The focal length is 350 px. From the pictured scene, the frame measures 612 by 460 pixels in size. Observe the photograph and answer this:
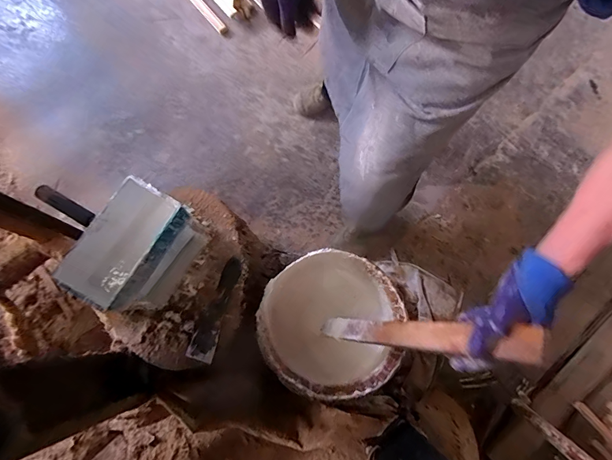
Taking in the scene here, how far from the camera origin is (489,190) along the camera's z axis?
47.30 inches

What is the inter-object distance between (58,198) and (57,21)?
1428mm

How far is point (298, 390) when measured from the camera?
2.065 feet

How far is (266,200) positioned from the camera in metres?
1.196

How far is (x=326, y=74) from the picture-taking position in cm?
85.4

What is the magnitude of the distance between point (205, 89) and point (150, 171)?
391mm

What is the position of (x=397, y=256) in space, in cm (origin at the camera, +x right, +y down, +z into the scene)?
(30.1, 8.5, 112.4)

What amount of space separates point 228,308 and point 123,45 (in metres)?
1.343

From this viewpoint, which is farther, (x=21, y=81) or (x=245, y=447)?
(x=21, y=81)

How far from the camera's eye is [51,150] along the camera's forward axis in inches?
51.24

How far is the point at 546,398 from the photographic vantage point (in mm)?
998

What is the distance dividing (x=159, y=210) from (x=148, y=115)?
0.886m

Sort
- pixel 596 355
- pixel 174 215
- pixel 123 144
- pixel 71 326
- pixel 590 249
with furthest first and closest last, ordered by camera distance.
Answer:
pixel 123 144 → pixel 71 326 → pixel 596 355 → pixel 174 215 → pixel 590 249

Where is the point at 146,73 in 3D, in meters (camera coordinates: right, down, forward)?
(-0.636, -0.626, 1.391)

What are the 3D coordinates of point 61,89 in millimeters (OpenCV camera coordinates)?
(-962, -556, 1384)

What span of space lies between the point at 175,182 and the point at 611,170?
118.7 cm

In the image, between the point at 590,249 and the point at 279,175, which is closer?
the point at 590,249

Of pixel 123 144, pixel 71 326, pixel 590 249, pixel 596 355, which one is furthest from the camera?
pixel 123 144

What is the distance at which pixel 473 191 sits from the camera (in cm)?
119.9

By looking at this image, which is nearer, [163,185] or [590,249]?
[590,249]

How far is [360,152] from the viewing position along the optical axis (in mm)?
727

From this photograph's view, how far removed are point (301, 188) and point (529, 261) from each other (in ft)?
2.823

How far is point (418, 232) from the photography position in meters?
1.156
